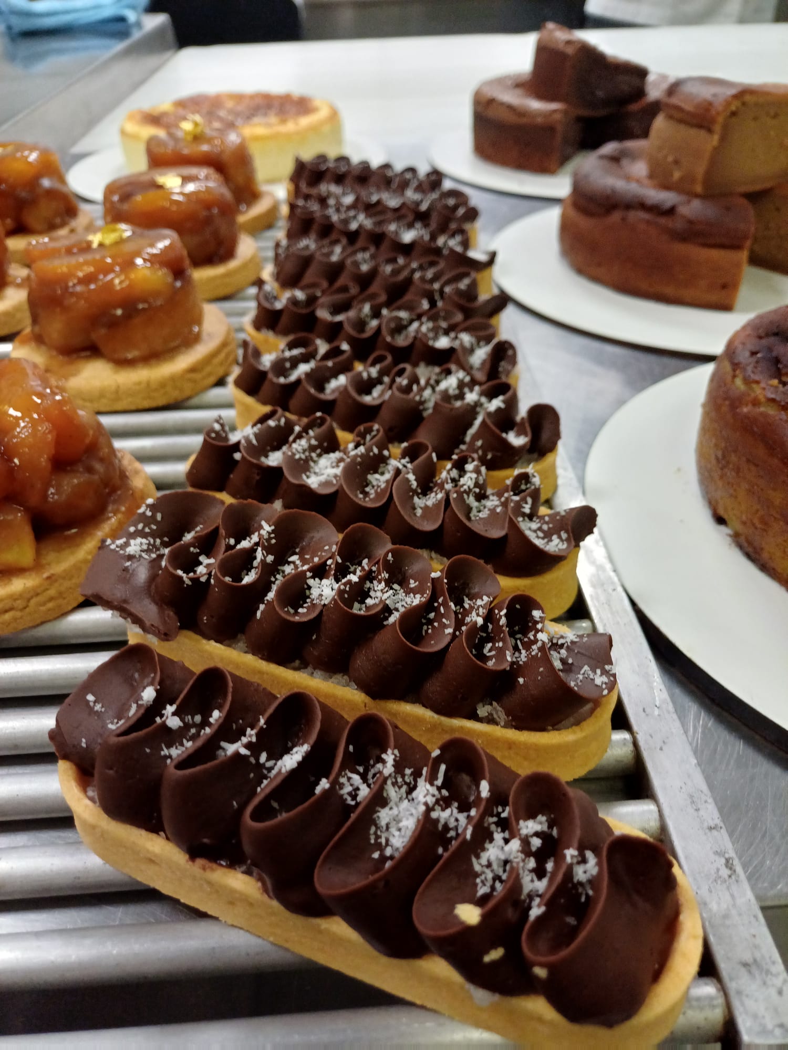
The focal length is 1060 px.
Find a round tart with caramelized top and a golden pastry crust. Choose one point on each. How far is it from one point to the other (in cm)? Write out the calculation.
Round tart with caramelized top: pixel (123, 319), depth ≈ 37.9 cm
Golden pastry crust: pixel (410, 716), depth ≈ 25.8 cm
Gap in the image plane ≈ 15.7 cm
Depth gap = 37.9 - 25.8 = 12.1 cm
Total distance = √(gap in the image plane² + depth gap²) = √(15.7² + 12.1²) = 19.8 cm
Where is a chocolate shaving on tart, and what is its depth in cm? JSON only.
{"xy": [382, 829], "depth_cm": 22.3}
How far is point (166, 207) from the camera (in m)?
0.431
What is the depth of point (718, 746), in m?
0.267
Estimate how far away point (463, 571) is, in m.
0.272
